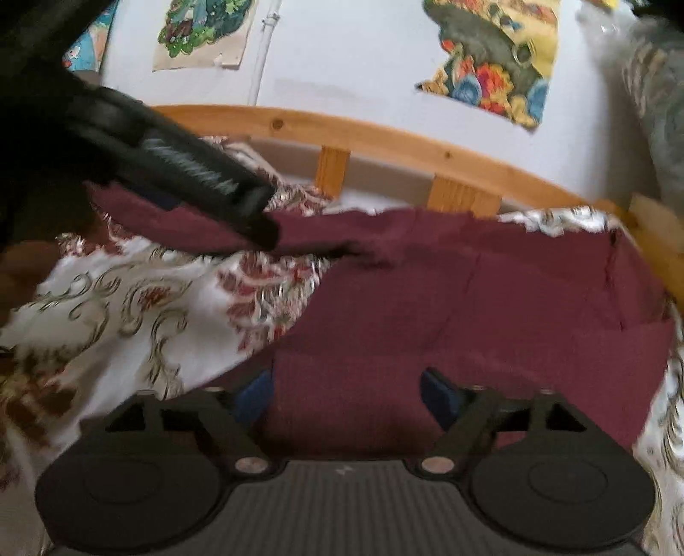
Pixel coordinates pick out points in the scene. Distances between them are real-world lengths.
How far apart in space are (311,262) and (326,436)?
19.4 centimetres

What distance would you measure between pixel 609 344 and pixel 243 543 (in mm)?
330

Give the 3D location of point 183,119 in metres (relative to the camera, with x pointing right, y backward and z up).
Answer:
(-0.318, -0.487, 0.344)

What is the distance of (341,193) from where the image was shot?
0.52 m

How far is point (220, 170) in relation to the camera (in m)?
0.09

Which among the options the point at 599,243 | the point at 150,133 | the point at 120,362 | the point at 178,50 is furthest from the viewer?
the point at 178,50

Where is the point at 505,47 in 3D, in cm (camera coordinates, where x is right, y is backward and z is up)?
(28.5, -38.0, 44.4)

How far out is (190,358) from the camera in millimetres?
244

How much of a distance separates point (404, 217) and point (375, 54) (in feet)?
1.07

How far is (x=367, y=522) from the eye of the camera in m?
0.04

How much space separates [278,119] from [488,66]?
387 mm

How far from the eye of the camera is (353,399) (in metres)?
0.22

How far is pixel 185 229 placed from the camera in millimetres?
363

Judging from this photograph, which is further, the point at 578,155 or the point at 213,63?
the point at 213,63

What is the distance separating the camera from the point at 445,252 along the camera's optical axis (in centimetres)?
33.1

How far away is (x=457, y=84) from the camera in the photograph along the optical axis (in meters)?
0.44

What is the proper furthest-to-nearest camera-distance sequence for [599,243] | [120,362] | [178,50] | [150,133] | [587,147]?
[178,50]
[587,147]
[599,243]
[120,362]
[150,133]

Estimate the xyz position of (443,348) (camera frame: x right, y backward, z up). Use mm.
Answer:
(83, -259, -45)

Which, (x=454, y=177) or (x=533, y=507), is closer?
(x=533, y=507)

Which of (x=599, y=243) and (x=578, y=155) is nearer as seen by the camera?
(x=599, y=243)

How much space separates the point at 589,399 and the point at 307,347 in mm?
246

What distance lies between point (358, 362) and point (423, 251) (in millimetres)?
153

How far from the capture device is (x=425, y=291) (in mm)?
299
